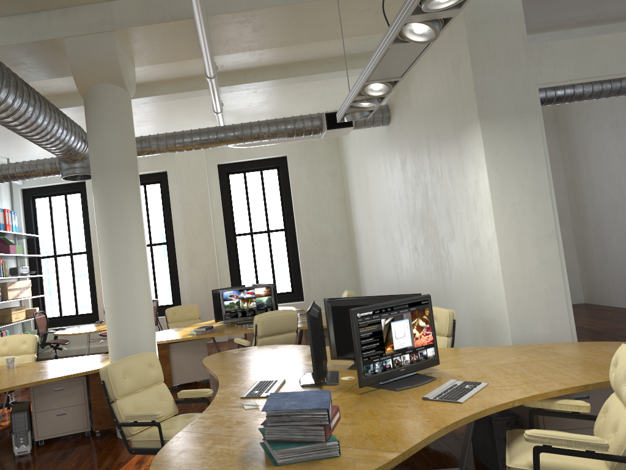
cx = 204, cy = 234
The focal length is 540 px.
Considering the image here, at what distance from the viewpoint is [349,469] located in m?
2.32

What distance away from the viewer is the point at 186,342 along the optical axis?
7.68 m

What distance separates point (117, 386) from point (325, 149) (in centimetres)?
923

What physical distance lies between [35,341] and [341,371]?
469 centimetres

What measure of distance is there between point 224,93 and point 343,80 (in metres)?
1.97

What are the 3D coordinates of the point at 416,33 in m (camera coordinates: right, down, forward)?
(1.24, -1.18, 3.17)

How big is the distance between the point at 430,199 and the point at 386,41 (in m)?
3.86

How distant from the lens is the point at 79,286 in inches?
719

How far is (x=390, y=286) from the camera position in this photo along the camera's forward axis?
910cm

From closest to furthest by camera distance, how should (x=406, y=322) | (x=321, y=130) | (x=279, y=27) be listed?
(x=406, y=322) < (x=279, y=27) < (x=321, y=130)

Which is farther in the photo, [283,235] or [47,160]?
[283,235]

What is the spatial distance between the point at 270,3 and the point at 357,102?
5.19ft

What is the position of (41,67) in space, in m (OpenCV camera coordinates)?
(-1.87, -1.92, 6.22)

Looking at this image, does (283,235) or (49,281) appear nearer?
(49,281)

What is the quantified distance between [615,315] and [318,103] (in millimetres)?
6471

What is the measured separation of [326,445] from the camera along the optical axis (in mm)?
2475

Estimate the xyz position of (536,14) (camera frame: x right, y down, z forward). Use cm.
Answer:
(431, -286, 705)

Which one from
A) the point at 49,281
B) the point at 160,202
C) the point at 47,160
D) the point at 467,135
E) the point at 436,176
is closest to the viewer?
the point at 467,135

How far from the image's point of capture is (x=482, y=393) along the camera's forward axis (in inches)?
127

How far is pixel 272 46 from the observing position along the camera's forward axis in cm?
635

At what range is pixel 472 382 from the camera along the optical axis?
11.3 ft

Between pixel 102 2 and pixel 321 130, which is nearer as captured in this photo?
pixel 102 2

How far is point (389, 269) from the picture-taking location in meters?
9.06
